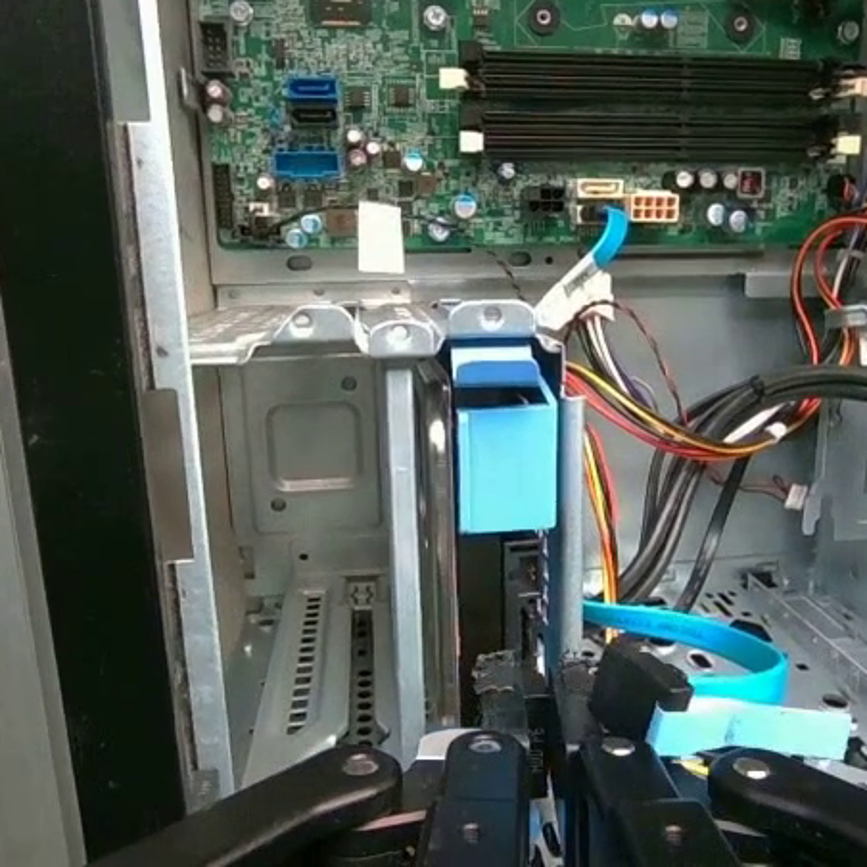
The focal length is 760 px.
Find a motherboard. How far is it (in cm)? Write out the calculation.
Pixel: (501, 91)
Endpoints: (202, 99), (852, 99)
Size in pixels = 852 - 202 = 650 px
Physical size ≈ 24.0 cm
Distance = focal length · physical size / size in pixels = 760 · 24.0 / 650 = 28.1 cm
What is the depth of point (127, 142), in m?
0.126
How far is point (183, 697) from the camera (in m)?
0.146
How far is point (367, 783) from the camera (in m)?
0.102
